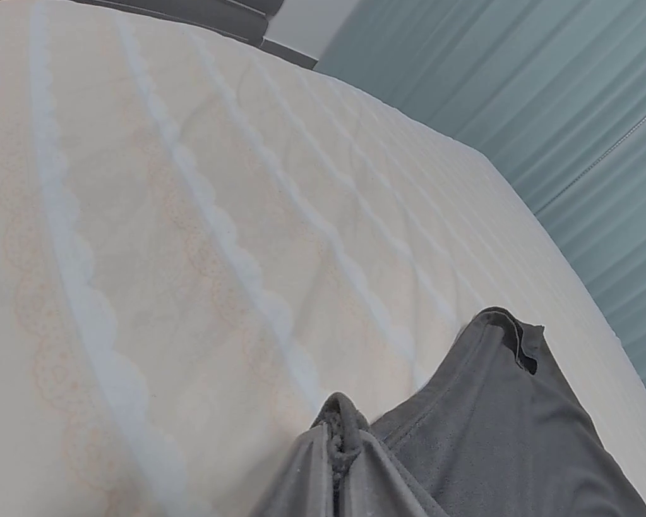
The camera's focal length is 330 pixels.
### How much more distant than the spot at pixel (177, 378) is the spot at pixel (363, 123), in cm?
32.6

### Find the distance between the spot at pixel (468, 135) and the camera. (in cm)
152.2

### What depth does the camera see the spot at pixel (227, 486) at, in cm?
10.2

